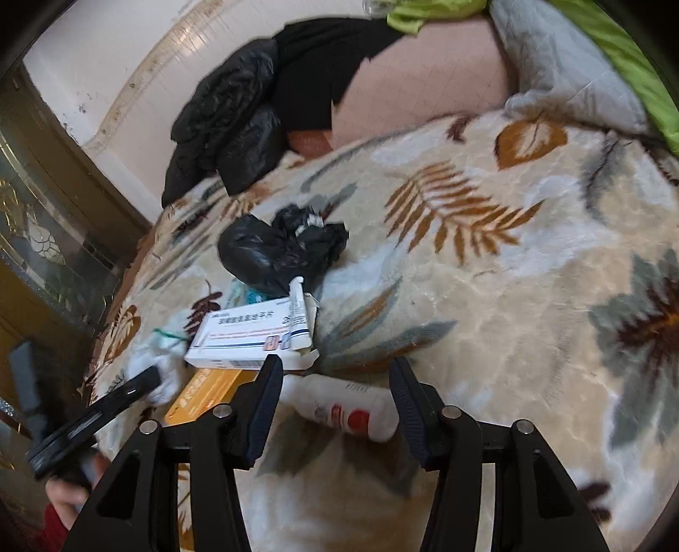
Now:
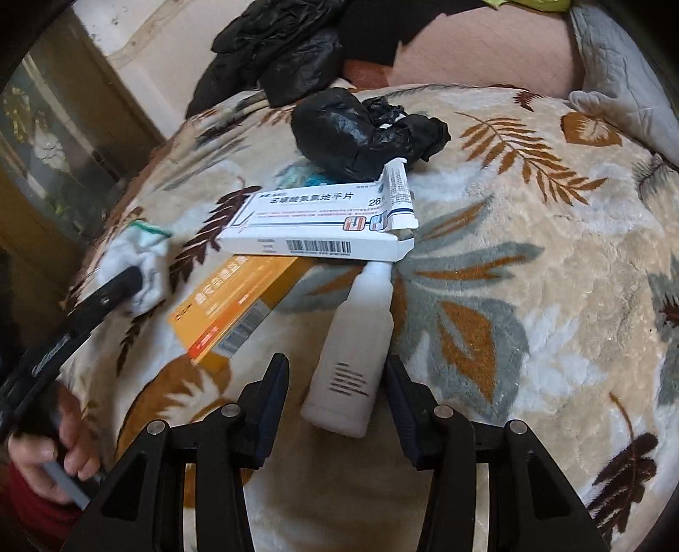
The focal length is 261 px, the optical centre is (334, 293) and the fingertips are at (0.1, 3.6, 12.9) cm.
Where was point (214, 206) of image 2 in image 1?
[190, 312]
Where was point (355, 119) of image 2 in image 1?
[260, 247]
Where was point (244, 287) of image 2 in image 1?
[210, 394]
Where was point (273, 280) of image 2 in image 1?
[228, 388]
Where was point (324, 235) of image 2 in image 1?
[252, 356]
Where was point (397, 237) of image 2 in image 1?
[300, 353]
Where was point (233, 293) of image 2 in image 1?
[203, 398]
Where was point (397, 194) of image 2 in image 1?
[294, 317]
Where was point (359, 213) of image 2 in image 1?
[275, 332]
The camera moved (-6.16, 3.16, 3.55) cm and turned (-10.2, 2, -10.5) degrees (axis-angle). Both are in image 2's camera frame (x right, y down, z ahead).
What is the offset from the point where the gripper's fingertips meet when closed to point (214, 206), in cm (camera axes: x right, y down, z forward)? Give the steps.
Match in image 1: (190, 312)
Lens distortion: too large to triangulate
Depth by eye ≈ 25.4 cm
Right of the camera ≈ -13.2 cm
Down from the camera ≈ -9.5 cm
Offset = (right, down, depth) - fingertips = (-13.2, -9.5, 25.4) - (0.1, 3.6, 12.9) = (-13.3, -13.1, 12.5) cm
Would closing now pinch that exact spot? no
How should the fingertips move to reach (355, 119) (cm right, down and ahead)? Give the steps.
Match in image 1: (260, 247)
Lens distortion: too large to triangulate
Depth by eye ≈ 13.2 cm
Right of the camera ≈ 1.3 cm
Down from the camera ≈ -10.5 cm
Offset = (right, down, depth) - fingertips = (1.3, -10.5, 13.2) - (0.1, 3.6, 12.9) = (1.2, -14.1, 0.3) cm
Would closing now pinch that exact spot? no
